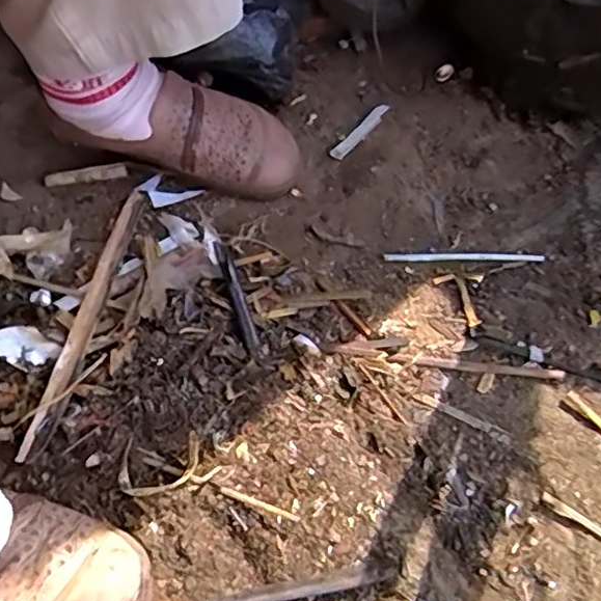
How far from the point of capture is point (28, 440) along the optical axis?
1.355 ft

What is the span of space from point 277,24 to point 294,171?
12.2cm

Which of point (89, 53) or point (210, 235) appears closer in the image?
point (89, 53)

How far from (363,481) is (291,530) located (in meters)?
0.06

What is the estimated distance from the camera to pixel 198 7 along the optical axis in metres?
0.40

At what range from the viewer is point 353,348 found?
0.45 metres

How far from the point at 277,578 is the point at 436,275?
24.6 cm

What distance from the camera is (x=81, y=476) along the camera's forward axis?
0.42m

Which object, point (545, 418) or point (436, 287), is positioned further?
point (436, 287)

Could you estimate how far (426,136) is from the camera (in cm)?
55.6

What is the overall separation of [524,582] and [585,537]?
5.1cm

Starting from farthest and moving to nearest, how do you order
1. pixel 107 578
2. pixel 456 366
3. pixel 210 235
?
1. pixel 210 235
2. pixel 456 366
3. pixel 107 578

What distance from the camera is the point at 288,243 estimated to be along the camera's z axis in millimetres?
507

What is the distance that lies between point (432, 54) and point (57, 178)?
359 millimetres

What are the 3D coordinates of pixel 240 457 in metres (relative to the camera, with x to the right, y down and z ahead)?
(-0.040, 0.104, 0.415)

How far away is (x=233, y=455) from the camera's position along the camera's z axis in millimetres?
415

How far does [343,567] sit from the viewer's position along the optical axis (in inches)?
15.07

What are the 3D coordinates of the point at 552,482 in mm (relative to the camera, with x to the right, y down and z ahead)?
(165, 119, 411)

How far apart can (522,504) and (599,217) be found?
0.25 m

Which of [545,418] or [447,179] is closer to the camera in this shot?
[545,418]

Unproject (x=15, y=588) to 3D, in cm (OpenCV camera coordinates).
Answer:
(-15.9, 16.0, 34.8)

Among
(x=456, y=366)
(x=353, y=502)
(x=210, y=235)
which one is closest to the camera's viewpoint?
(x=353, y=502)

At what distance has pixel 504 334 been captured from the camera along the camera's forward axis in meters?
0.46
